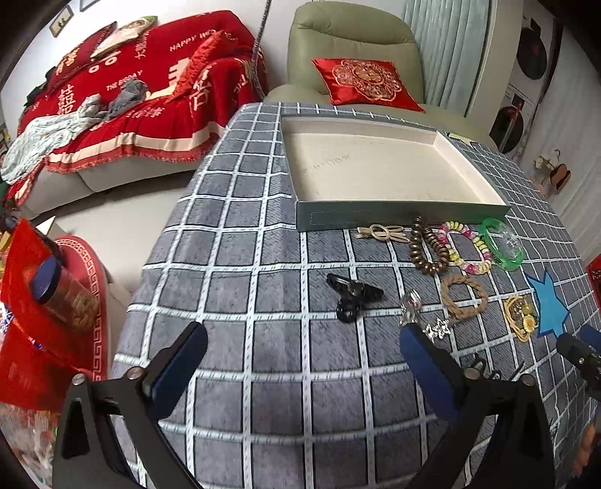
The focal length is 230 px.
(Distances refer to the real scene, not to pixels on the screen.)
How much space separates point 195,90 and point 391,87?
31.51 inches

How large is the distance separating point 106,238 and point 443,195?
4.374 ft

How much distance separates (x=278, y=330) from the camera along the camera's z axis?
154 mm

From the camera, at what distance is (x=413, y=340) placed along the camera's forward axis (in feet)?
0.29

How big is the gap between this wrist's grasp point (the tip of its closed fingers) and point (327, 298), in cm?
4.3

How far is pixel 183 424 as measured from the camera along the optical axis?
0.11 m

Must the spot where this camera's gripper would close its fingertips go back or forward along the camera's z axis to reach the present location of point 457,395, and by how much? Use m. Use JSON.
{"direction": "back", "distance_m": 0.077}

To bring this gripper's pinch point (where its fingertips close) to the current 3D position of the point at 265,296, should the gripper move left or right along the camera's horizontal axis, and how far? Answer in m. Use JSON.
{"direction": "left", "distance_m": 0.028}

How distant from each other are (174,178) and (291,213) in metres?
1.20

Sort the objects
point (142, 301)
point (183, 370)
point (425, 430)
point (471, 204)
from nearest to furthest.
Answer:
point (183, 370) → point (425, 430) → point (142, 301) → point (471, 204)

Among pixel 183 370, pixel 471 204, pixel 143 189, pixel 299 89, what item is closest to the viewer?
pixel 183 370

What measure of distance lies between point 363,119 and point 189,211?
0.953 feet

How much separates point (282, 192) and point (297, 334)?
0.15 meters

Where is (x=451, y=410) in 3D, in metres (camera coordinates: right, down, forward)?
(0.050, 0.051, 0.053)

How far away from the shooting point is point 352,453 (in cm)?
10.4

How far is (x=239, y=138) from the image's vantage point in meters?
0.30

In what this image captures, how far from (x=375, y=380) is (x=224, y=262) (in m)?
0.15

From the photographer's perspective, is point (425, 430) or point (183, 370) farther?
point (425, 430)

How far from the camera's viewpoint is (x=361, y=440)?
109 millimetres

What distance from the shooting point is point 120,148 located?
694 mm

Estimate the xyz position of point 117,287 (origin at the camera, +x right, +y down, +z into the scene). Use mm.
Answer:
(-464, 76, 438)

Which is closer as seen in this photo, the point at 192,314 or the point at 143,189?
the point at 192,314

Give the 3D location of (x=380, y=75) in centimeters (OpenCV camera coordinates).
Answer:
(34.2, -80.6, 75.1)

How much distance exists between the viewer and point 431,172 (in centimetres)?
28.5

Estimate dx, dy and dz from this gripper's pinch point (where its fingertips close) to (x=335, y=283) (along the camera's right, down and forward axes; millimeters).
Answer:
(23, -16, 35)

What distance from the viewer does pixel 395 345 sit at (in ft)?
0.49
